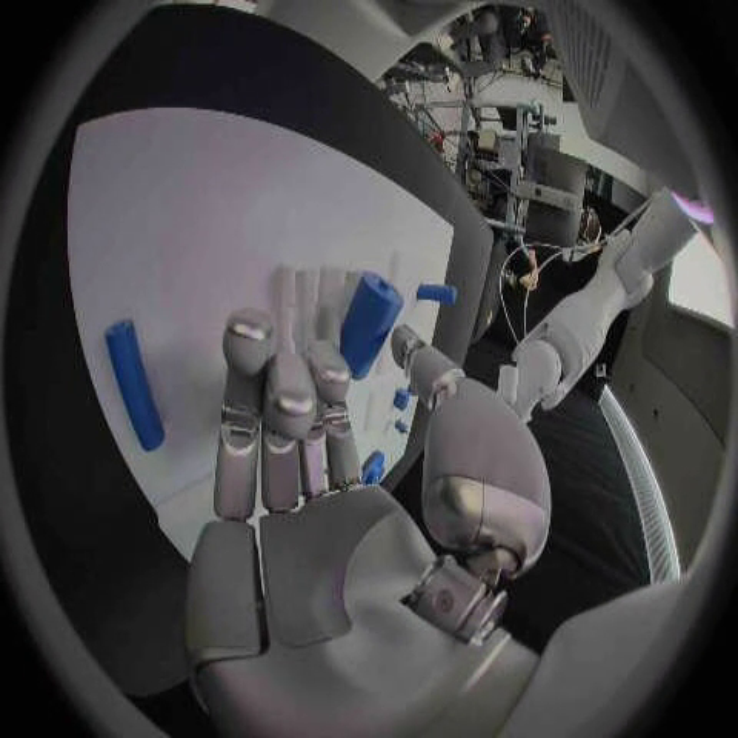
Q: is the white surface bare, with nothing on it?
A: No, there are several objects on it.
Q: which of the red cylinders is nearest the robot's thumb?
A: The cylinder near the thumb is blue, not red.
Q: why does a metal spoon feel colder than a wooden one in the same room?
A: Metal conducts heat away from your hand faster than wood does.
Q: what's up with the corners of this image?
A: dark fisheye vignetting
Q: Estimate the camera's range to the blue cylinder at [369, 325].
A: 0.142 m
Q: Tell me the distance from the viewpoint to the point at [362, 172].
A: 0.136 m
